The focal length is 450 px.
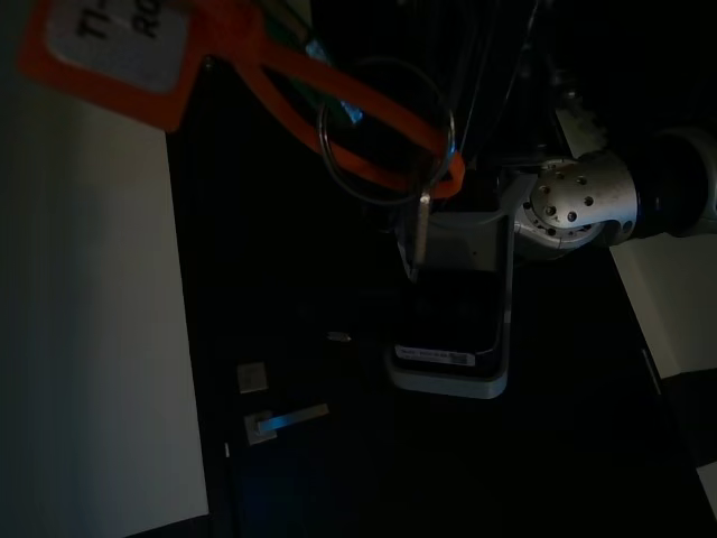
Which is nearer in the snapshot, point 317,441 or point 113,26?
point 113,26

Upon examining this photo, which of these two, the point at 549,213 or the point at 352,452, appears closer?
the point at 549,213

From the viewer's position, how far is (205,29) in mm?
89

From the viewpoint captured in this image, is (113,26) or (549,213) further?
(549,213)

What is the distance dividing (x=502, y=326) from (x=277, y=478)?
2.400 ft

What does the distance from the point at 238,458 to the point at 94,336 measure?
35.4 cm

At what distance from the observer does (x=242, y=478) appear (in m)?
0.792

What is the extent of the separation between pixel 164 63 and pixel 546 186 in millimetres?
247

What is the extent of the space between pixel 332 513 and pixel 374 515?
0.081 m

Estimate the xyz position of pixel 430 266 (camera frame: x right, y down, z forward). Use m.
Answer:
(0.035, -0.005, 0.216)

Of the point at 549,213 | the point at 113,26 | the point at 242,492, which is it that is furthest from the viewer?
the point at 242,492

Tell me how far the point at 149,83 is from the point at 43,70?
1.7 cm

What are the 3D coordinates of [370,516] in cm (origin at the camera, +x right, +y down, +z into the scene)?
(2.2, 44.2, 82.1)

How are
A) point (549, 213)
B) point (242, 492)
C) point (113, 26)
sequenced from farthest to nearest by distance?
point (242, 492) > point (549, 213) > point (113, 26)

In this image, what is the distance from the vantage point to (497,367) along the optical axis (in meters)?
0.183

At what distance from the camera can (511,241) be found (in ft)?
0.661

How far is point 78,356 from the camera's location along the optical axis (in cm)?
81.9

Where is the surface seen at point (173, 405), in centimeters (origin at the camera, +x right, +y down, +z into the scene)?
(-34.2, 23.6, 81.8)

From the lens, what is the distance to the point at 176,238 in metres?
0.916

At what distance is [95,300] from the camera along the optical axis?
0.849 m

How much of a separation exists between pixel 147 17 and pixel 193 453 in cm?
84.3

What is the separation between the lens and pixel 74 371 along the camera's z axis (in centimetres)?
81.1

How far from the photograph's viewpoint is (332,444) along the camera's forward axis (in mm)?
844
